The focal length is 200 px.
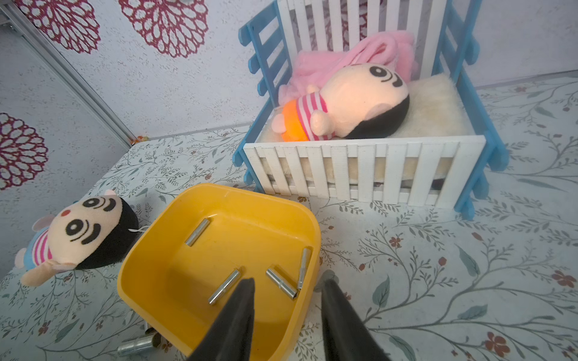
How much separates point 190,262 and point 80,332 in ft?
0.570

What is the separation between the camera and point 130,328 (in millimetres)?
276

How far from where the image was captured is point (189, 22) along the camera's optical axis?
462mm

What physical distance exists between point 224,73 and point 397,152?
47.0 centimetres

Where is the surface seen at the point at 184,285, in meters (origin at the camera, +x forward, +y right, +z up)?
(0.290, -0.145, -0.145)

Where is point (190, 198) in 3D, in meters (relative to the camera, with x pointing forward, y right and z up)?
(0.331, -0.157, -0.033)

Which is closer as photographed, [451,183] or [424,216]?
[451,183]

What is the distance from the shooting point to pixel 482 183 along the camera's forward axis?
0.683 ft

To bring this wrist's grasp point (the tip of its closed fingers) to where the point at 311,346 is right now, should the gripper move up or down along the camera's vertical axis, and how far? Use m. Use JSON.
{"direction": "down", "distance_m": 0.113}

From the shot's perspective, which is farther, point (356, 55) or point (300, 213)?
point (356, 55)

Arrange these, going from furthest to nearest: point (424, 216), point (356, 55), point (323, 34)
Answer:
point (323, 34)
point (356, 55)
point (424, 216)

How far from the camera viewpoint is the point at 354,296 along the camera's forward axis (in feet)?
0.741

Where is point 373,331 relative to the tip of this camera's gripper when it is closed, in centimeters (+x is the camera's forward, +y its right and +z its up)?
(10.7, 8.7, -9.4)

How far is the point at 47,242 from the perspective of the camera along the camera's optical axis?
0.315m

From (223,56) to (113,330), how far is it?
529 mm

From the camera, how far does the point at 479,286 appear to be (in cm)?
20.1

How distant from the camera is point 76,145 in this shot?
0.610 m

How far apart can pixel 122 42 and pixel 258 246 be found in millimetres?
604

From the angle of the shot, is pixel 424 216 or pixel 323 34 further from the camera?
pixel 323 34

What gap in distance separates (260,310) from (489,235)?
0.901 feet

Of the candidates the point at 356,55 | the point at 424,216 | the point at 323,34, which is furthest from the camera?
the point at 323,34

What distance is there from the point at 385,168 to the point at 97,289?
47.8cm

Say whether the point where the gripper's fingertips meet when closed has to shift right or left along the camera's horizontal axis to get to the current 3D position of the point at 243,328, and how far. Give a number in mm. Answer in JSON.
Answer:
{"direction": "left", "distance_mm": 17}

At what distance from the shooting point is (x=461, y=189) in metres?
0.231

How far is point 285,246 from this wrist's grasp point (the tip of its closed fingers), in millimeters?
194

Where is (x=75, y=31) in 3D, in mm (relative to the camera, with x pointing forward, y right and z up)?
(516, -539, 347)

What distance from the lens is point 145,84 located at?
1.915 ft
